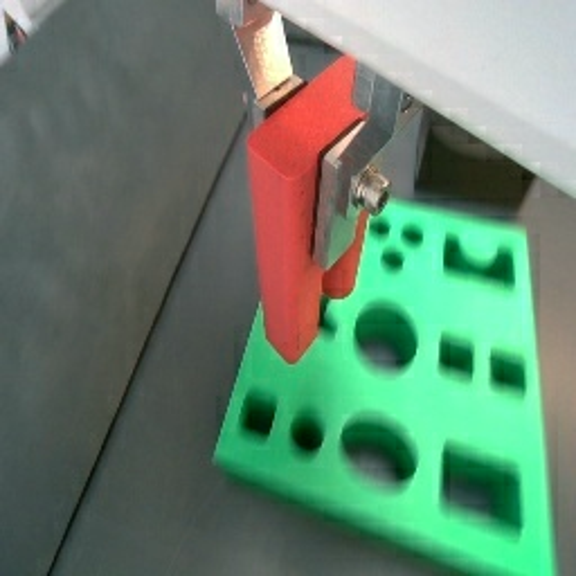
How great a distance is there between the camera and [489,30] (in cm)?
6.0

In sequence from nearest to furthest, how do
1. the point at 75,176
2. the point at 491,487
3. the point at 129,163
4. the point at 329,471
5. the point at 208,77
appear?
the point at 329,471 → the point at 491,487 → the point at 75,176 → the point at 129,163 → the point at 208,77

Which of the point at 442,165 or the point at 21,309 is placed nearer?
the point at 21,309

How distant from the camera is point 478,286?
30.7cm

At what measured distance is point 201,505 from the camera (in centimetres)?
29.1

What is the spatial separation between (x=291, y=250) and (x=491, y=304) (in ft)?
0.800

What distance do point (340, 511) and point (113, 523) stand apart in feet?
0.616

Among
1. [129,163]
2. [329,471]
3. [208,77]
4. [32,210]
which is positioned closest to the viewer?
[329,471]

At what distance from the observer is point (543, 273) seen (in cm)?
36.4

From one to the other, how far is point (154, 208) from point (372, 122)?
32.6cm

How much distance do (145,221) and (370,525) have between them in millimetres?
303

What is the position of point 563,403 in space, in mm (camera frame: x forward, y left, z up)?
(304, -246, -74)

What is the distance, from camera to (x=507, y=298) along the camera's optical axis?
0.301 metres

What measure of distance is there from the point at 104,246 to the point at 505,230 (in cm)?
38.4

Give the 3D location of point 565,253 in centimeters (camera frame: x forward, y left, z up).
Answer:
(37.3, -30.4, 3.0)

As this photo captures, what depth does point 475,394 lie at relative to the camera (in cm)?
26.6

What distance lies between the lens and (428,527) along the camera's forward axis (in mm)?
230

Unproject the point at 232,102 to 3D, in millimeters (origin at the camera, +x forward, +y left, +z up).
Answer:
(507, 70, 204)

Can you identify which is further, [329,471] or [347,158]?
[329,471]

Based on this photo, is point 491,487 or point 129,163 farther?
point 129,163

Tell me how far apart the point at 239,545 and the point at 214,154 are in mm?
347

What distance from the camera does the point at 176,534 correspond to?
28.2 centimetres

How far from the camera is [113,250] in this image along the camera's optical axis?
34.6 cm
